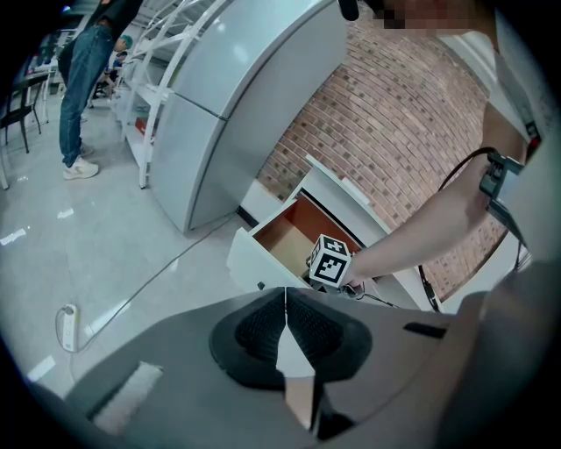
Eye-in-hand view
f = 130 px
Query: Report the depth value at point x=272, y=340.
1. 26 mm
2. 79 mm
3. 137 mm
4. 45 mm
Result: 2
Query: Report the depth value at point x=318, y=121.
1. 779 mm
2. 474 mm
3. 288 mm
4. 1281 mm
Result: 1
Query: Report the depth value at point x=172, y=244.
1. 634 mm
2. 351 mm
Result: 1
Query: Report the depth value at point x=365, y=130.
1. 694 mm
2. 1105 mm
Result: 1
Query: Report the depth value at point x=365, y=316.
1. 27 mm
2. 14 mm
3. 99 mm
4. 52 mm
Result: 4
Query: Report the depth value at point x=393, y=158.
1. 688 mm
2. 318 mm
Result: 1
